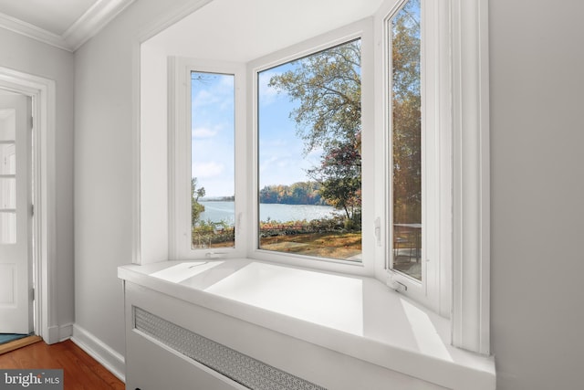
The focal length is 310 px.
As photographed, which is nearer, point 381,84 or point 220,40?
point 381,84

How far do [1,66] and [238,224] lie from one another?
6.29 feet

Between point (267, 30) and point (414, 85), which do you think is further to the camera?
point (267, 30)

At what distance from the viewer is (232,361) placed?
119 cm

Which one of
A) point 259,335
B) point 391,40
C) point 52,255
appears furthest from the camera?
point 52,255

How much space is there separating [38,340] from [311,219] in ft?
7.63

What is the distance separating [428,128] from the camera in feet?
3.35

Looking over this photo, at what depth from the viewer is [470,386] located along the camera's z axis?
66 cm

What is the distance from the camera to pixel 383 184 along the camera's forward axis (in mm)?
1317

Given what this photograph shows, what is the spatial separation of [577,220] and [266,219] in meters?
1.45

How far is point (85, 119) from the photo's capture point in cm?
222

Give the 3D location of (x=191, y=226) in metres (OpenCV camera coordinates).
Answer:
(-0.63, 0.20, 1.90)

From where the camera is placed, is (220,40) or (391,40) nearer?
(391,40)

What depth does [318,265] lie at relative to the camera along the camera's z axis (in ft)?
5.23

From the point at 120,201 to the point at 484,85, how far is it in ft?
6.33

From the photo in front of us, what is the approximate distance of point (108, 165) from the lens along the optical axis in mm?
1993

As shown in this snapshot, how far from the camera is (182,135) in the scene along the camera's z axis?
188 cm

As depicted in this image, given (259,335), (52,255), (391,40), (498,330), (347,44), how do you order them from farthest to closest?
(52,255), (347,44), (391,40), (259,335), (498,330)

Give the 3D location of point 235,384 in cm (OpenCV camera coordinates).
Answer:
(-21, 72, 116)

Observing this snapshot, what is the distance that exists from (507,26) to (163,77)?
5.75ft

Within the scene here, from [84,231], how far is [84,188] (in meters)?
0.31

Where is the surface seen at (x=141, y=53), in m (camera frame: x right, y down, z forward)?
(-0.86, -0.81, 1.75)

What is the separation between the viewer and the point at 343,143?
4.98 feet
